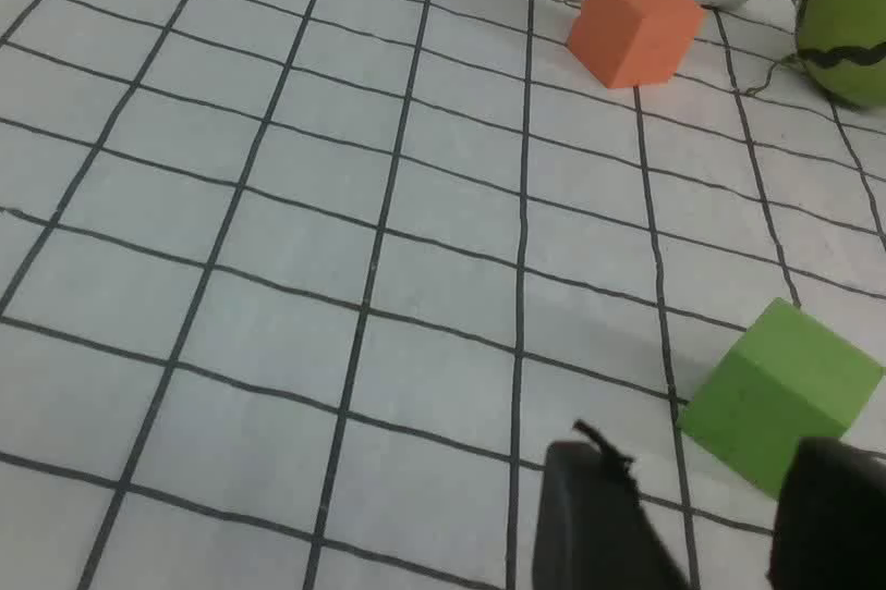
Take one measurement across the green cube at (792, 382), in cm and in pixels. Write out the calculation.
Actual size: about 4.7 cm
Edges: (729, 467), (831, 331)
Size in the image = sqrt((831 - 729)^2 + (467 - 331)^2) = 170 px
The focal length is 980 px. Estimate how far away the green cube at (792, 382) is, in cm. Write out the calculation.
Distance = focal length * actual size / size in the image = 980 * 4.7 / 170 = 27.1 cm
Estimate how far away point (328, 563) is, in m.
0.229
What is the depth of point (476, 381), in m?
0.282
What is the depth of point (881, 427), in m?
0.305
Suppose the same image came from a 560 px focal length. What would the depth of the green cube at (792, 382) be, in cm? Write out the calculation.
Distance = focal length * actual size / size in the image = 560 * 4.7 / 170 = 15.5 cm
